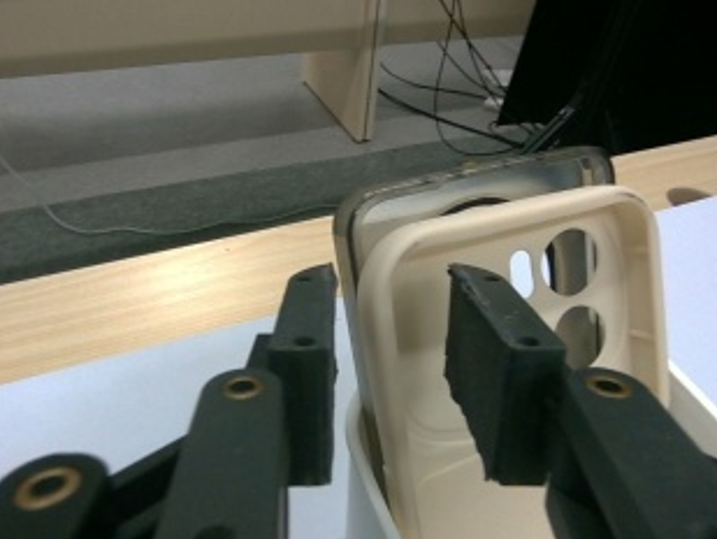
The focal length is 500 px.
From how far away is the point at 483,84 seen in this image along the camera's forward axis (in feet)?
6.539

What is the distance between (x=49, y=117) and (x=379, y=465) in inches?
81.83

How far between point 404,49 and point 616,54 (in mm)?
1236

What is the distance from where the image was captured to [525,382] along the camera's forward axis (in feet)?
0.237

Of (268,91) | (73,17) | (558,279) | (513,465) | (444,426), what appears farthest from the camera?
(268,91)

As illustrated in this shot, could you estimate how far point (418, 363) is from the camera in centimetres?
9.9

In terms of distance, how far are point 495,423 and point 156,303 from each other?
0.265 m

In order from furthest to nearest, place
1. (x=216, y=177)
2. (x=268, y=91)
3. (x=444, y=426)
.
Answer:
(x=268, y=91)
(x=216, y=177)
(x=444, y=426)

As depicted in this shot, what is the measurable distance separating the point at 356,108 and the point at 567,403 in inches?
68.32

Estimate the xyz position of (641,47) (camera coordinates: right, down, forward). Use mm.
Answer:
(699, -548, 1246)

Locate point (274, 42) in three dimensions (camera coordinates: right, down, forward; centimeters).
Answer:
(-24.1, -65.0, 143.5)

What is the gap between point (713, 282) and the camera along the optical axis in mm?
322

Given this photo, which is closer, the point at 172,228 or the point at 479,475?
the point at 479,475

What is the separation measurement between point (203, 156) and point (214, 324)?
1.469 m

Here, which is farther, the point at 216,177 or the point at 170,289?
the point at 216,177

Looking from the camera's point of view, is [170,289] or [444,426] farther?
[170,289]

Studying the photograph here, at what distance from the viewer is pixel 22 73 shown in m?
1.241

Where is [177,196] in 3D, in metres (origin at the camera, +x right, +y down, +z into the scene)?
(-0.535, -0.216, 1.473)

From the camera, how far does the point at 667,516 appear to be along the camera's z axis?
0.158 ft

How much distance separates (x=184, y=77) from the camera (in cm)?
208.7

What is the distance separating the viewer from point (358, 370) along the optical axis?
4.62 inches

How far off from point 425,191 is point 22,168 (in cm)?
178.4

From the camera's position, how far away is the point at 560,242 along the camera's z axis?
5.11 inches
